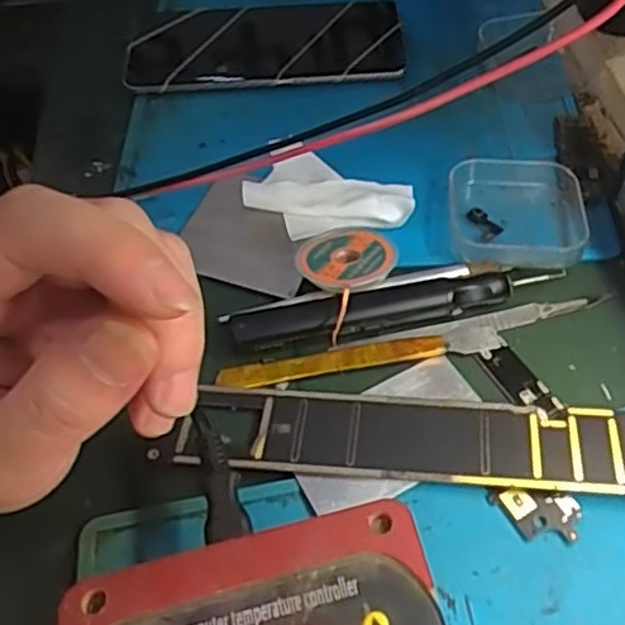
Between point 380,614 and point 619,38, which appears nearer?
point 380,614

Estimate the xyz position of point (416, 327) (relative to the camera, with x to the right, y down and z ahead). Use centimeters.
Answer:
(4.6, 0.6, 32.5)

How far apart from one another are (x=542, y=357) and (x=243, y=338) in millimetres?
128

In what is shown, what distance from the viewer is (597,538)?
0.881ft

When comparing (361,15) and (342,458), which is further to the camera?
(361,15)

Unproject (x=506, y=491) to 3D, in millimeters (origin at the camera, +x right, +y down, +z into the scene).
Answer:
(73, 66, 278)

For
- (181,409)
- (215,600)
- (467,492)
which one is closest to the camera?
(181,409)

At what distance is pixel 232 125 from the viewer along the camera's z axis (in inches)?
16.05

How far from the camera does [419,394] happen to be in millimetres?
310

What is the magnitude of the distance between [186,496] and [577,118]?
0.278 meters

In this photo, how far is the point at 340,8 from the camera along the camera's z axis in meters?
0.451

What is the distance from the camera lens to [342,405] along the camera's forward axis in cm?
30.7

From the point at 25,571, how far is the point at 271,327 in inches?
4.99

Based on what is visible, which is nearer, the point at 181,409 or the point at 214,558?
the point at 181,409

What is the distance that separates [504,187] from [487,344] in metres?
0.093

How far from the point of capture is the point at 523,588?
262 mm

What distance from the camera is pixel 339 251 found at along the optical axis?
1.112 feet

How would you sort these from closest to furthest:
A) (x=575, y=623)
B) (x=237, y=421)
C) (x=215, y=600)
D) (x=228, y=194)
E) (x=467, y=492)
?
(x=215, y=600)
(x=575, y=623)
(x=467, y=492)
(x=237, y=421)
(x=228, y=194)

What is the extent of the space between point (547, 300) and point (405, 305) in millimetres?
66

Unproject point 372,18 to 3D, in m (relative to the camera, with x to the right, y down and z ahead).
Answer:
(0.036, -0.179, 0.435)

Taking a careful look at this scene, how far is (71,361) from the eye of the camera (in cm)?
17.5

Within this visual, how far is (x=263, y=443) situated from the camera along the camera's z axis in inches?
11.70

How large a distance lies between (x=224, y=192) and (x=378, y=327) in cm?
11.2
